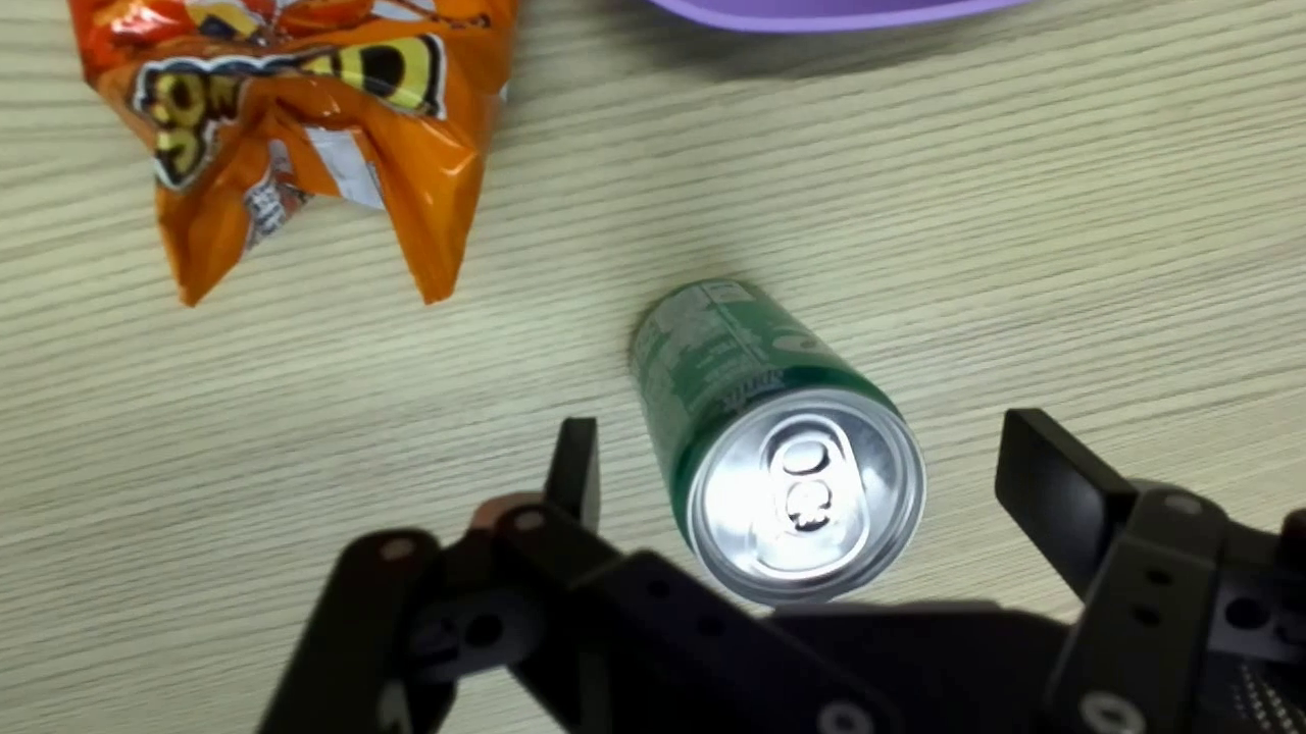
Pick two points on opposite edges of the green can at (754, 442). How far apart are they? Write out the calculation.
Real span: about 5.3 cm
Edge pixels: (661, 471), (891, 401)
Apparent span = sqrt((891 - 661)^2 + (471 - 401)^2) = 240 px
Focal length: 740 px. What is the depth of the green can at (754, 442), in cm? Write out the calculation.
Depth = focal length * real span / apparent span = 740 * 5.3 / 240 = 16.3 cm
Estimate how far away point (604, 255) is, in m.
0.242
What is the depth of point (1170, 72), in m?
0.251
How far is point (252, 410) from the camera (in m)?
0.241
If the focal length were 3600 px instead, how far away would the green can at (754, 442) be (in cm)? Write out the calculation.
Depth = focal length * real span / apparent span = 3600 * 5.3 / 240 = 79.5 cm
